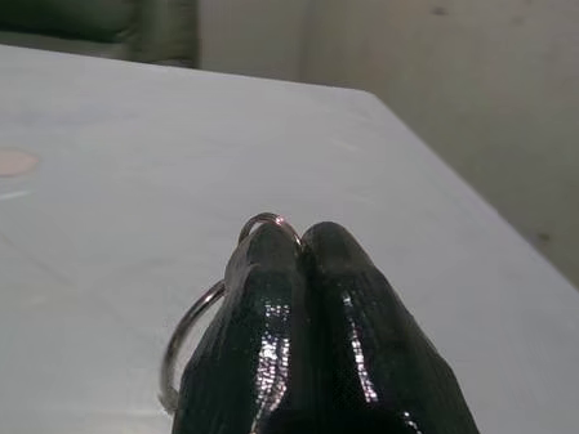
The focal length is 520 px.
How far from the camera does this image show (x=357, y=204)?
1.324ft

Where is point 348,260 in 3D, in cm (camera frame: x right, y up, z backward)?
(0.9, -0.7, -8.1)

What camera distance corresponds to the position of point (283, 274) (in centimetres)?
7.5

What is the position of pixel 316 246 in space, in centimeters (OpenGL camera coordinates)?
(0.4, -0.5, -8.8)

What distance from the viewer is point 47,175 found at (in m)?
0.361

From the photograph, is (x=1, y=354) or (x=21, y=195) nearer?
(x=1, y=354)

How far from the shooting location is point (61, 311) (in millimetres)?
237

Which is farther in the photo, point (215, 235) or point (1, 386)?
point (215, 235)

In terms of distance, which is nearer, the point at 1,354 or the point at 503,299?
the point at 1,354

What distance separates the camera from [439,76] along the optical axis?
82.9 centimetres

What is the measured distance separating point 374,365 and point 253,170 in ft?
1.220

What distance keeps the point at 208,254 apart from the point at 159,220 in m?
0.048

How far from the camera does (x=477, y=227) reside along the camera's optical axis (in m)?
0.400

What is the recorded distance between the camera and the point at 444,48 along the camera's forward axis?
2.708 ft

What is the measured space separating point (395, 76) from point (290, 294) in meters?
0.931

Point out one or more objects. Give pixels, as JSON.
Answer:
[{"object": "thin metal ring", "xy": [188, 334]}]

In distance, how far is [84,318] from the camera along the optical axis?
0.235 metres

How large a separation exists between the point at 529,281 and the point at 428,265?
0.064 meters
